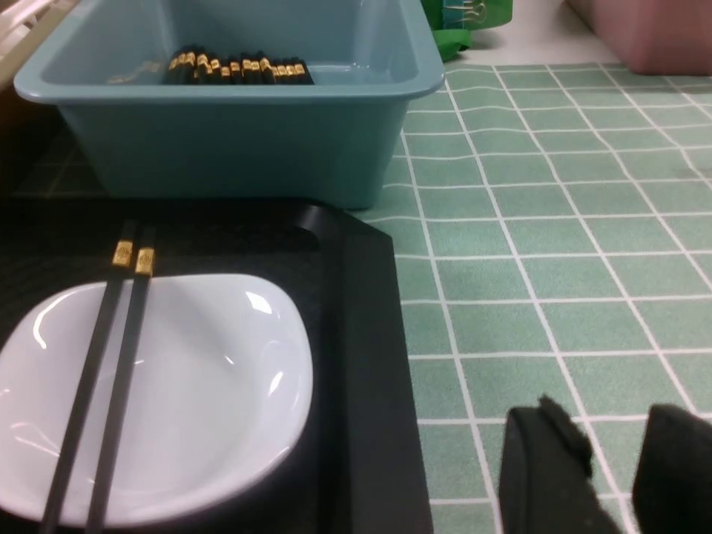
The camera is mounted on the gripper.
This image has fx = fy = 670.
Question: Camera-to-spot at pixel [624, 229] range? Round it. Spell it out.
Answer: Forty-one centimetres

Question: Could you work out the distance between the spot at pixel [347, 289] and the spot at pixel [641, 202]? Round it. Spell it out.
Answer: Twenty-three centimetres

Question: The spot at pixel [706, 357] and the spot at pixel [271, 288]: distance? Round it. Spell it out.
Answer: Twenty-one centimetres

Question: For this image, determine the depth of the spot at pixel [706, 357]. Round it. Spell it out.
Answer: Thirty-two centimetres

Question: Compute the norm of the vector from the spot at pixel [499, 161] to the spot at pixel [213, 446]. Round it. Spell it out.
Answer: Thirty centimetres

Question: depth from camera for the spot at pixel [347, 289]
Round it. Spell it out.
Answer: Thirty-one centimetres

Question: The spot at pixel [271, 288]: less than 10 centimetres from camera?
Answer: Nope

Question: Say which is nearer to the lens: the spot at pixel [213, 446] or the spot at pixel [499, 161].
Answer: The spot at pixel [213, 446]

